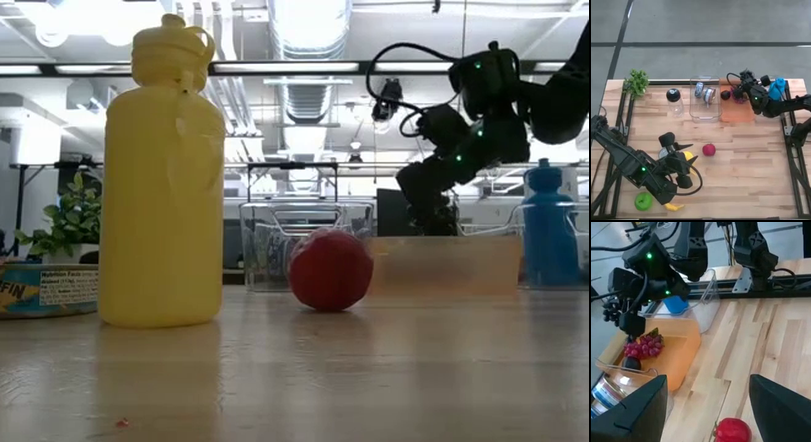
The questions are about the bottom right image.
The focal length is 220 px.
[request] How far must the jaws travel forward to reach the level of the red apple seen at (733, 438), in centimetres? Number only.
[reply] 19.2
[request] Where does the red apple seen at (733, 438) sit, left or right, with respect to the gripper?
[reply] right
